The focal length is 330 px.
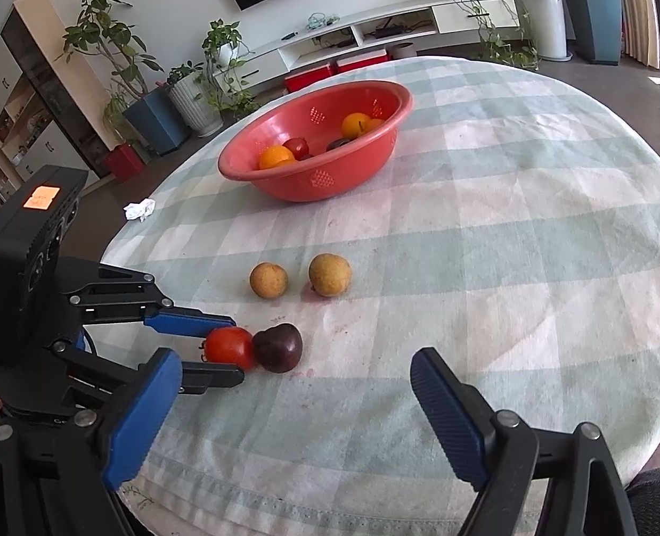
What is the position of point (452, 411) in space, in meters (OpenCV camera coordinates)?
(0.036, 0.041, 0.083)

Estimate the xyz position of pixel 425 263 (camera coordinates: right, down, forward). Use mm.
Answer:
(62, -3, 205)

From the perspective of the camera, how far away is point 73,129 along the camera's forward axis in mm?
2310

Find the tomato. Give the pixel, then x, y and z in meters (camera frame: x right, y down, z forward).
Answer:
(230, 346), at (-0.058, 0.047, 0.184)

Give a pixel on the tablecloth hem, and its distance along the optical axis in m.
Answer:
(320, 517), 0.120 m

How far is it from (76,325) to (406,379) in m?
0.18

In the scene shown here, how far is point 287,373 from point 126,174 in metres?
3.01

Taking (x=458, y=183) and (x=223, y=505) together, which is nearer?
(x=223, y=505)

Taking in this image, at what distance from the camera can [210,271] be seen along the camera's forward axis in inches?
11.17

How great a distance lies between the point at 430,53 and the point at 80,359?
2.42 m

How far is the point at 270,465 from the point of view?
0.15m

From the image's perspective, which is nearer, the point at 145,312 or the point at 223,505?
the point at 223,505

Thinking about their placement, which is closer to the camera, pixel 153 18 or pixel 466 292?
pixel 466 292

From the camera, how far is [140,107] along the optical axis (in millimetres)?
2030

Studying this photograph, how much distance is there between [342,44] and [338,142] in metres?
2.05

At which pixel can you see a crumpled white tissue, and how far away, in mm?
(140, 209), 421 mm

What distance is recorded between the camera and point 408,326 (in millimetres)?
180

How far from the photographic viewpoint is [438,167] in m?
0.26

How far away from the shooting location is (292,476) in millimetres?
139

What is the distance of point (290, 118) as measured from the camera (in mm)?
362
